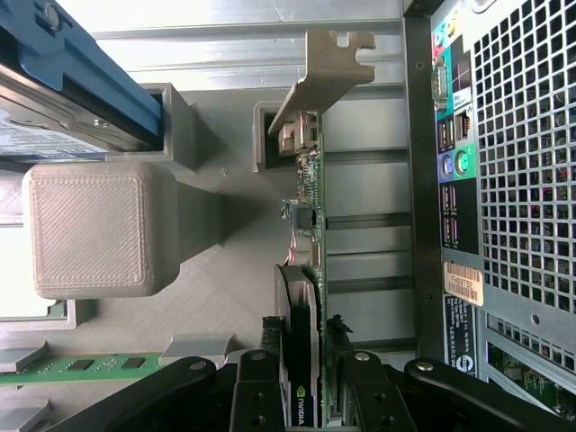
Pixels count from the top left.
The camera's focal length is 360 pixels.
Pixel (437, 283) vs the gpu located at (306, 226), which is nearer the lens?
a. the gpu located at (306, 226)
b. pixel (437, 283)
a.
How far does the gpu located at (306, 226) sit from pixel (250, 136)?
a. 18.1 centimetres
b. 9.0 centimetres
b.
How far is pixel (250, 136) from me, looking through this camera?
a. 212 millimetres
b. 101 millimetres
a.
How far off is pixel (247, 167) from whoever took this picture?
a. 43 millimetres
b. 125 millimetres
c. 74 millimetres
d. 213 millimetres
d.
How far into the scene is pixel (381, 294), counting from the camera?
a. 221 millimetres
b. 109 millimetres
a.
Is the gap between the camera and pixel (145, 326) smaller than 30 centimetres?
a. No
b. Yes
b.
